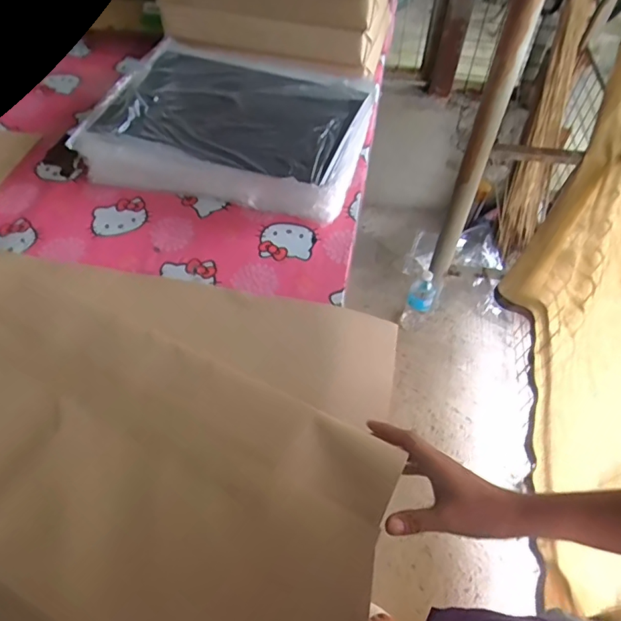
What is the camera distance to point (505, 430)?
1553 millimetres

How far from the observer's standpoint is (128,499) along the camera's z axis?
44.8cm

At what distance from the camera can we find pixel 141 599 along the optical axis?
0.403 meters

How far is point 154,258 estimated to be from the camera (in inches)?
28.56

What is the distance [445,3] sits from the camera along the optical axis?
149.1cm

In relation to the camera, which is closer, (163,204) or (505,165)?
(163,204)

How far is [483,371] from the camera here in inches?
66.84

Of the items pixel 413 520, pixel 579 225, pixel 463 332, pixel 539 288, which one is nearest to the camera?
pixel 413 520

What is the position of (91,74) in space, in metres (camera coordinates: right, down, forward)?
(-0.449, -0.484, 1.029)

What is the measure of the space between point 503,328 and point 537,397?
0.393 metres

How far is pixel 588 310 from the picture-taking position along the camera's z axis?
4.306ft

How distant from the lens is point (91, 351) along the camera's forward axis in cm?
54.9

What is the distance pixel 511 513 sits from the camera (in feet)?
1.547

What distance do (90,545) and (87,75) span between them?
0.948 meters

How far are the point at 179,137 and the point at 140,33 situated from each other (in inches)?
17.14

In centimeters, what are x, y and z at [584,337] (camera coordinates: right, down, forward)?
(69.7, 6.8, 127.4)

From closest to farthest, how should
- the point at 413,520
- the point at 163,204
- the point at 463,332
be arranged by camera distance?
the point at 413,520
the point at 163,204
the point at 463,332

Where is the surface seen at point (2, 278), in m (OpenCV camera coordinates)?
(-0.374, -0.039, 0.610)

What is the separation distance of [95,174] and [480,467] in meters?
1.301

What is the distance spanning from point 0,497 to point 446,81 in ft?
5.662

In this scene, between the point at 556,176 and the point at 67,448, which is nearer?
the point at 67,448

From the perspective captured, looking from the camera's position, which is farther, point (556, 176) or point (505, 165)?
point (505, 165)

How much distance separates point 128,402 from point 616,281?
1.090m
